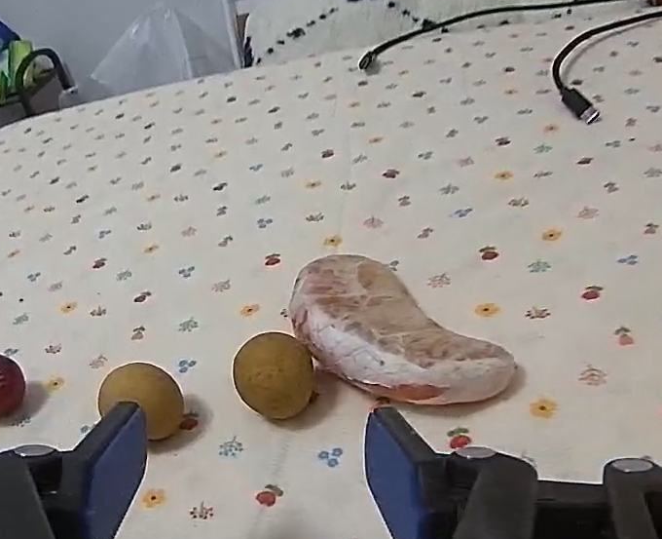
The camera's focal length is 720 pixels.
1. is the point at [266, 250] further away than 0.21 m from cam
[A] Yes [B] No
A
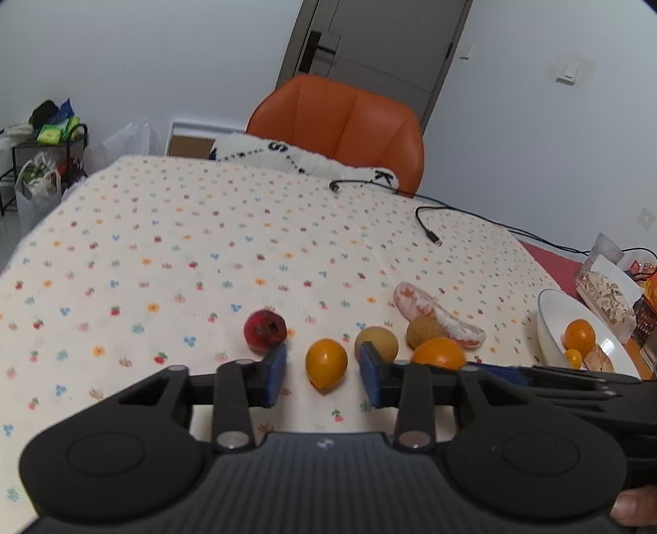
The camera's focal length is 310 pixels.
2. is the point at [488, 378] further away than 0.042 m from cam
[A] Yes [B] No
A
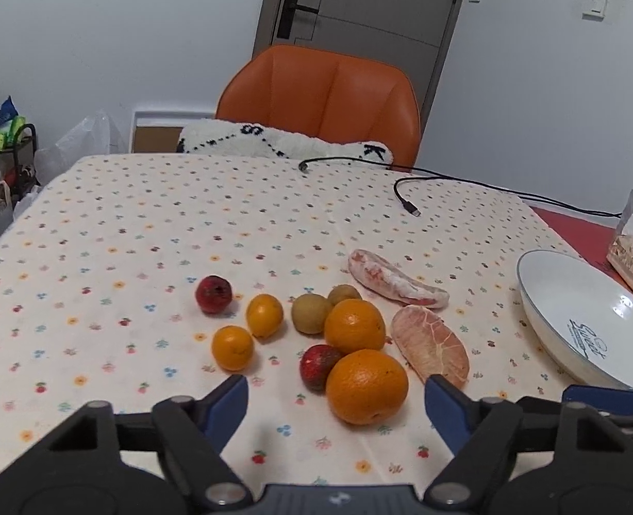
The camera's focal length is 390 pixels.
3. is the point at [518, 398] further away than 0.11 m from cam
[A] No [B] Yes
B
